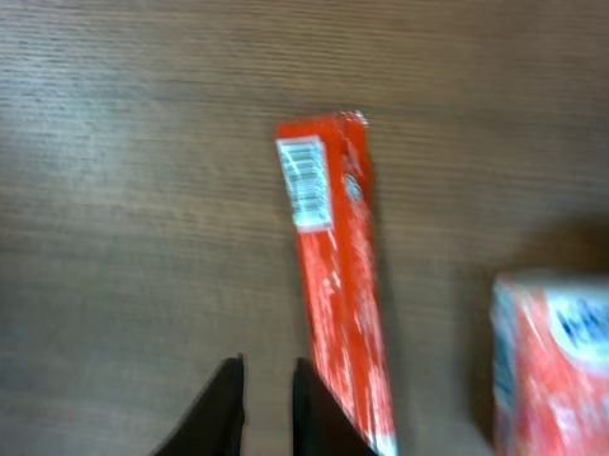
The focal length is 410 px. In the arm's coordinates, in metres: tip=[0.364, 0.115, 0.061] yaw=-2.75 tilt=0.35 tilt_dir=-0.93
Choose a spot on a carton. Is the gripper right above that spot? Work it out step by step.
Carton: at (582, 369)
Where the gripper would land: (284, 297)
Error right in the picture ≈ 0.095 m
Error up in the picture ≈ -0.011 m
Picture right, in the arm's axes = (cos(yaw), sin(yaw)) = (cos(-2.75), sin(-2.75)) = (-0.924, -0.382)
Picture up, in the arm's axes = (-sin(yaw), cos(yaw)) = (0.382, -0.924)
Move = error right × picture right + error up × picture up = 0.095 × (-0.924, -0.382) + (-0.011) × (0.382, -0.924) = (-0.092, -0.026) m
Target = tip + move = (0.364, 0.115) + (-0.092, -0.026) = (0.272, 0.089) m
Distance to move = √((-0.092)² + (-0.026)²) = 0.096 m
Lined up (within 0.02 m)? 0.096 ≥ 0.02, so no
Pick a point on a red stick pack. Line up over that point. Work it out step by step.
Red stick pack: at (341, 291)
Where the gripper would land: (284, 297)
Error right in the picture ≈ 0.021 m
Error up in the picture ≈ 0.010 m
Picture right, in the arm's axes = (cos(yaw), sin(yaw)) = (cos(-2.75), sin(-2.75)) = (-0.924, -0.382)
Picture up, in the arm's axes = (-sin(yaw), cos(yaw)) = (0.382, -0.924)
Move = error right × picture right + error up × picture up = 0.021 × (-0.924, -0.382) + 0.010 × (0.382, -0.924) = (-0.016, -0.017) m
Target = tip + move = (0.364, 0.115) + (-0.016, -0.017) = (0.348, 0.098) m
Distance to move = √((-0.016)² + (-0.017)²) = 0.023 m
Already lined up (within 0.02 m)? 0.023 ≥ 0.02, so no
